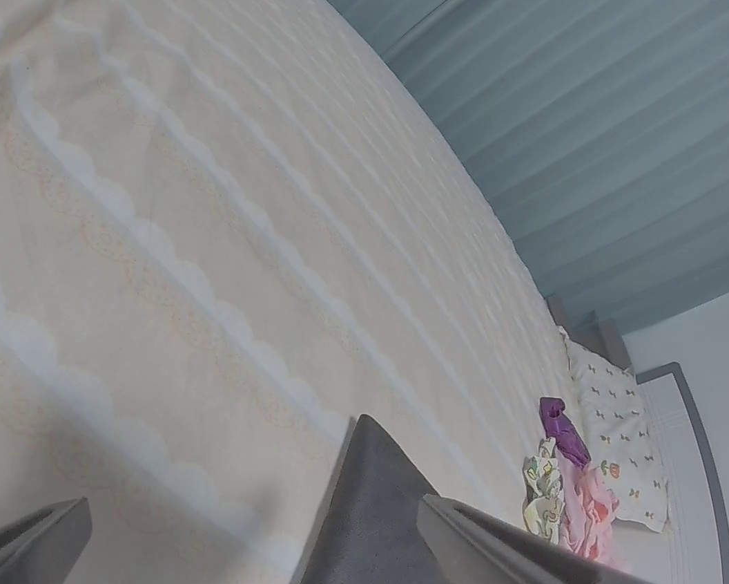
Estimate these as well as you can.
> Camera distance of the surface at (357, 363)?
~24.0 cm
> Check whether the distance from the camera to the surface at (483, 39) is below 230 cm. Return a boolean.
true
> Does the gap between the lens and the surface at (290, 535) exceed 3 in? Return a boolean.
true
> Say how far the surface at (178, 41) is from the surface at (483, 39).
~131.8 cm
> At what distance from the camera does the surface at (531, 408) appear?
~61.1 cm
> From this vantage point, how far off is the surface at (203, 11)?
~30.7 cm
